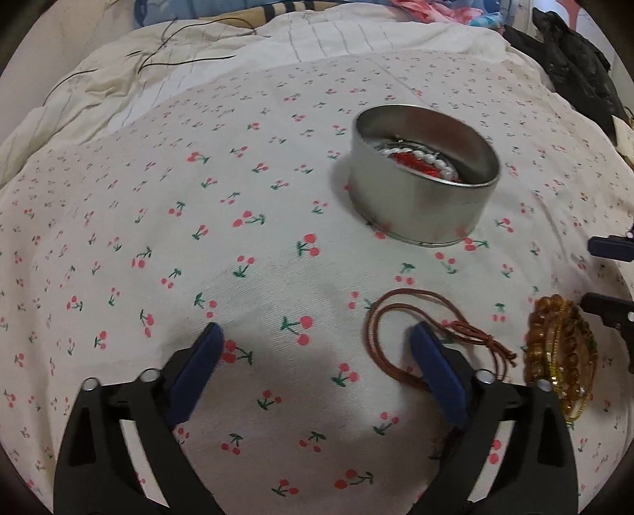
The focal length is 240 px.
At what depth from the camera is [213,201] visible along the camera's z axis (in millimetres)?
154

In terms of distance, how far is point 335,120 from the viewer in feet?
0.681

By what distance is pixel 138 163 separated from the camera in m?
0.188

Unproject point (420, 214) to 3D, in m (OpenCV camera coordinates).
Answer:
(0.055, -0.023, 0.118)

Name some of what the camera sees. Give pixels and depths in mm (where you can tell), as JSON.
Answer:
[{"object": "round metal tin", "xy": [424, 198], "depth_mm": 109}, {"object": "dark bag", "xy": [575, 67]}, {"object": "brown cord necklace", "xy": [396, 317]}, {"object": "white bead bracelet", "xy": [421, 155]}]

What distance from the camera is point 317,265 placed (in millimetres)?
127

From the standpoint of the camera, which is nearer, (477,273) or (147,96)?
(477,273)

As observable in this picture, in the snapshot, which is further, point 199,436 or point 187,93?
point 187,93

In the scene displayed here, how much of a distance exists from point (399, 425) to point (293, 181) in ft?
0.518

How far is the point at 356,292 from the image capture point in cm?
11.9

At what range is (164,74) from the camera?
378mm

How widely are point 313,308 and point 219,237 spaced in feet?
0.232

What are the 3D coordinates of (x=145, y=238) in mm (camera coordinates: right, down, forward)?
(-118, -14, 141)

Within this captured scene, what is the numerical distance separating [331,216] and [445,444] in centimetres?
14.1

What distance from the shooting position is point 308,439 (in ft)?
0.288

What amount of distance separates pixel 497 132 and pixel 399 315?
240mm

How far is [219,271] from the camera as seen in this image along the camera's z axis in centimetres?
12.7

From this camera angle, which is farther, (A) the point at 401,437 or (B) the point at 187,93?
(B) the point at 187,93
